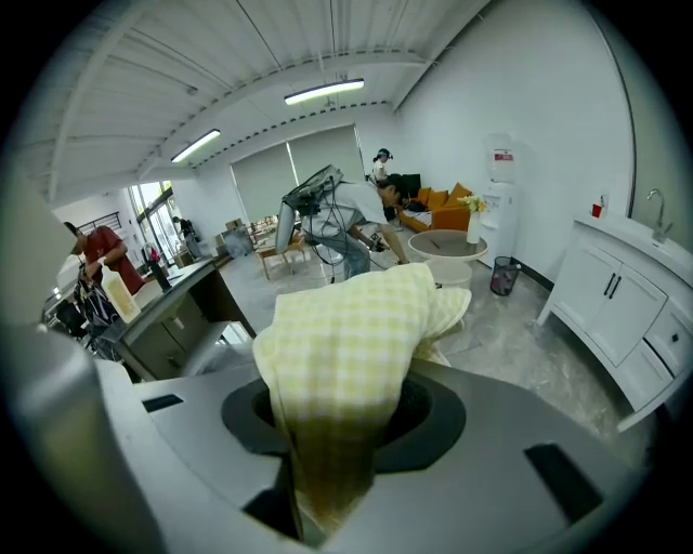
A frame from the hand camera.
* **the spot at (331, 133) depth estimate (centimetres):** 326
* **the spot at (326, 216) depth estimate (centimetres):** 101
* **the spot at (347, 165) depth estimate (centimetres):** 364
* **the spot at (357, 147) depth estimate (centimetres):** 344
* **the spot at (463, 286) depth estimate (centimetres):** 107
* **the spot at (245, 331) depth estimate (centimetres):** 136
